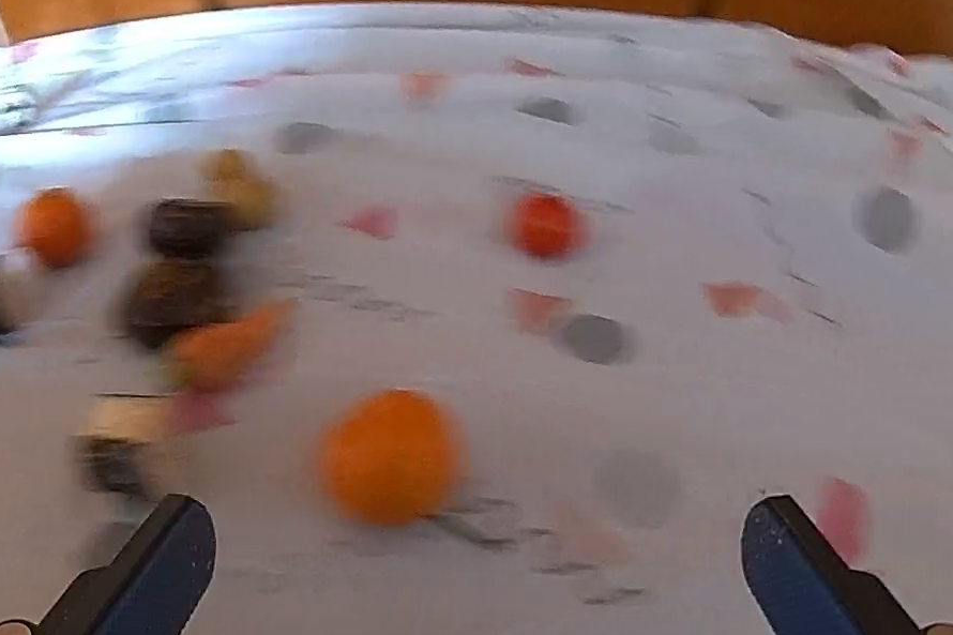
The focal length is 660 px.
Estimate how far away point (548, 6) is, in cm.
46.0
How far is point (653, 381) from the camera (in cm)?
23.5
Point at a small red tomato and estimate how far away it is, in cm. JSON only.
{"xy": [546, 228], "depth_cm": 27.8}
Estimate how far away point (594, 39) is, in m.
0.44
